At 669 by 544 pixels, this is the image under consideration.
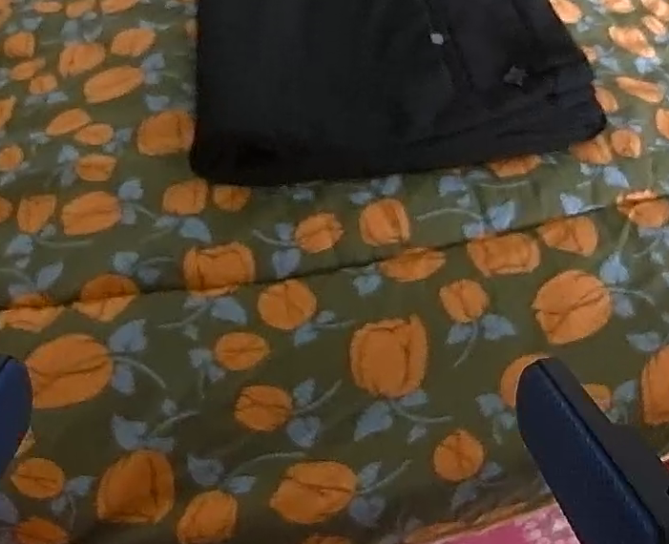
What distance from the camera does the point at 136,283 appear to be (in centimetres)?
36.2

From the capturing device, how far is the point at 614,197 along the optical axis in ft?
1.304

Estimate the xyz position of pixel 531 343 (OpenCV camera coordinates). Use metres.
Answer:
(0.116, 0.044, 0.334)

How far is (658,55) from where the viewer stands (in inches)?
19.44

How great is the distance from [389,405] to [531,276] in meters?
0.122

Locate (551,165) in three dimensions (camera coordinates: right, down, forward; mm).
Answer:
(162, -74, 413)

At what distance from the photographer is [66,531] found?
11.39 inches

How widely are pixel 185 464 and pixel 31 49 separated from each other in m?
0.439

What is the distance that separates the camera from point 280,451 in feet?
1.014

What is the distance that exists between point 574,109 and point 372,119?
156 mm

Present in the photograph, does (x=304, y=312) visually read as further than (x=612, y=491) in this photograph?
Yes

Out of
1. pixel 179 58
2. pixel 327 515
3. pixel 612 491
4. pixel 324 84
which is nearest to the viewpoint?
pixel 612 491

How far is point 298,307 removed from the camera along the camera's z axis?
1.161 ft

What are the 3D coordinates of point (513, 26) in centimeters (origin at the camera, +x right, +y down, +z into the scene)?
(14.9, -19.2, 43.1)

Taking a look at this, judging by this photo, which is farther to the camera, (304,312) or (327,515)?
(304,312)

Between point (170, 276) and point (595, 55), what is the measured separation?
16.59 inches

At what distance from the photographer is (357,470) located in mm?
300

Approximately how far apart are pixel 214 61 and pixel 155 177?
0.361 ft

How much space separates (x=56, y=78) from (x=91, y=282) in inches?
9.50

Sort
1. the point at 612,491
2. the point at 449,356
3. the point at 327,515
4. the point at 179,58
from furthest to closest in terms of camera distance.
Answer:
the point at 179,58 > the point at 449,356 > the point at 327,515 > the point at 612,491

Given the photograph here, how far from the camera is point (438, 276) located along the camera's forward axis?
0.362 m

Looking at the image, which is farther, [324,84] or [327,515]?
[324,84]

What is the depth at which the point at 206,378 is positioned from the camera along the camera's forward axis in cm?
33.0
